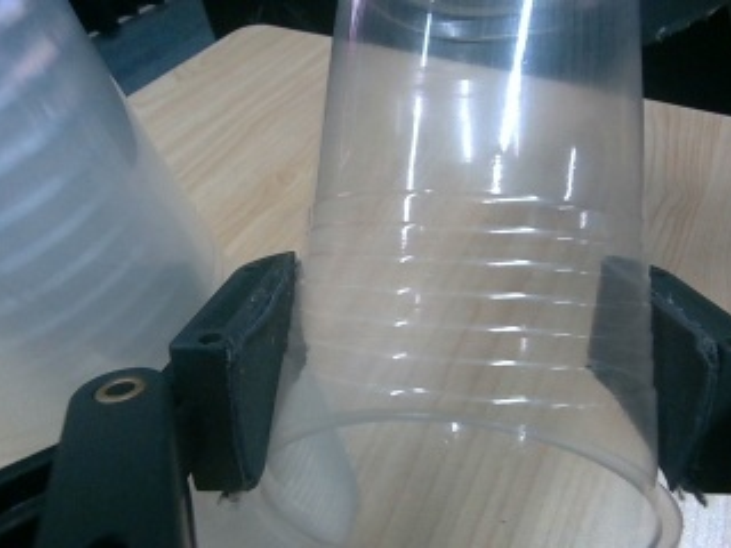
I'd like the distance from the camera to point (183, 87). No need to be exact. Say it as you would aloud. forty-three centimetres
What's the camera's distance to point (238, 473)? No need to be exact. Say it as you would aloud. eight centimetres
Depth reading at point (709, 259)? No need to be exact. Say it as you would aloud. twenty-four centimetres
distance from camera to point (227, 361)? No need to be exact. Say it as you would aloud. seven centimetres
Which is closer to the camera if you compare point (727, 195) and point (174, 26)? point (727, 195)
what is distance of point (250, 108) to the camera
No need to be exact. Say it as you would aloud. thirty-nine centimetres
